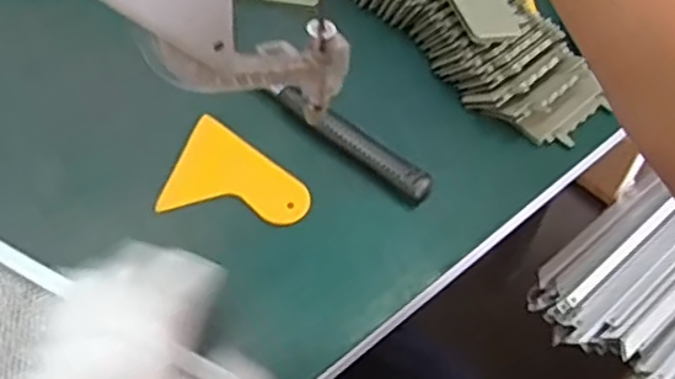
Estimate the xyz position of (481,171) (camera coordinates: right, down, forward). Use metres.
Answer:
(0.105, -0.013, 0.544)

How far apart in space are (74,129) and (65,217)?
0.087 m

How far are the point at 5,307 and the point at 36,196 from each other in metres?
0.087

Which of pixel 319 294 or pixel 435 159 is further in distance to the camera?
pixel 435 159

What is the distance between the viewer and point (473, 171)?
0.544 meters

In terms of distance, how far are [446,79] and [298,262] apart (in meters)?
0.193

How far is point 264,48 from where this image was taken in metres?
0.307

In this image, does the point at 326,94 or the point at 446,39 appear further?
the point at 446,39

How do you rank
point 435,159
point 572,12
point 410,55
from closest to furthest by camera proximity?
point 572,12
point 435,159
point 410,55

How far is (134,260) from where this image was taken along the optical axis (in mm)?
454

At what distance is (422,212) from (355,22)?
0.599 feet

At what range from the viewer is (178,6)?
0.823 feet

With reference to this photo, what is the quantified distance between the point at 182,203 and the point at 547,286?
32.9 centimetres

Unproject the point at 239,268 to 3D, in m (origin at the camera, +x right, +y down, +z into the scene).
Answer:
(-0.064, 0.051, 0.489)

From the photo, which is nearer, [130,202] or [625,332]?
[130,202]

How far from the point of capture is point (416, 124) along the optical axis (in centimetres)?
55.9

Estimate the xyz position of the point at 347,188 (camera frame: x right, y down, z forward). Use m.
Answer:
(0.007, 0.000, 0.538)

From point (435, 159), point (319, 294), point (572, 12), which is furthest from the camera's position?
point (435, 159)

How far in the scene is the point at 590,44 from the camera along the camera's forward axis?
26.1 centimetres

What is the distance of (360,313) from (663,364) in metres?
0.283

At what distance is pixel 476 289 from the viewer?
1105 mm

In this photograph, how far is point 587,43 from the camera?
262mm

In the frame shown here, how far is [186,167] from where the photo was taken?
0.538 meters
